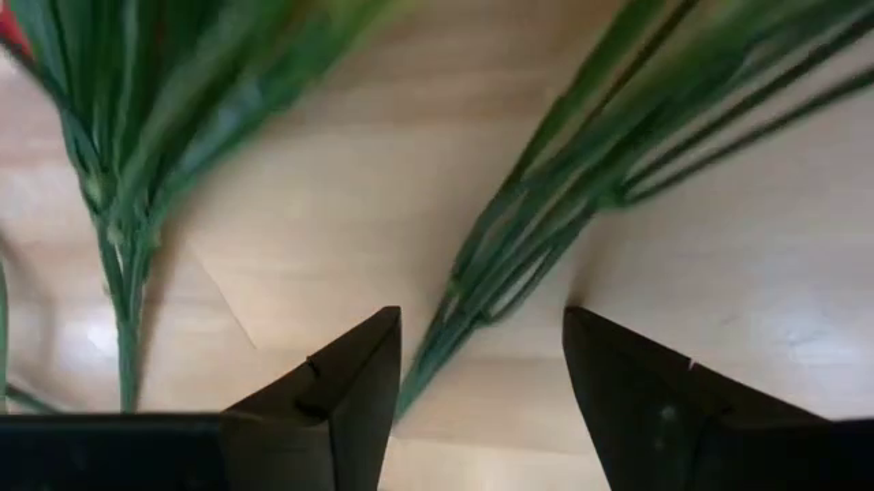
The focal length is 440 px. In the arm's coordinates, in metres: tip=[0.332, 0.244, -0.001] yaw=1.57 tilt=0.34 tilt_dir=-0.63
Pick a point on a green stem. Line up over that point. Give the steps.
Green stem: at (451, 334)
Spot straight below the gripper: (481, 320)
Error right in the picture ≈ -0.007 m
Error up in the picture ≈ -0.005 m
Picture right, in the arm's axes = (cos(yaw), sin(yaw)) = (cos(1.57), sin(1.57)) = (0.001, 1.000)
Picture up, in the arm's axes = (-sin(yaw), cos(yaw)) = (-1.000, 0.001)
Move = error right * picture right + error up * picture up = -0.007 * (0.001, 1.000) + (-0.005) * (-1.000, 0.001) = (0.005, -0.007) m
Goal = tip + move = (0.332, 0.244) + (0.005, -0.007) = (0.337, 0.237) m
Distance to move = sqrt(0.005^2 + (-0.007)^2) = 0.009 m
Lined up before moving (within 0.02 m)? 0.009 < 0.02, so yes
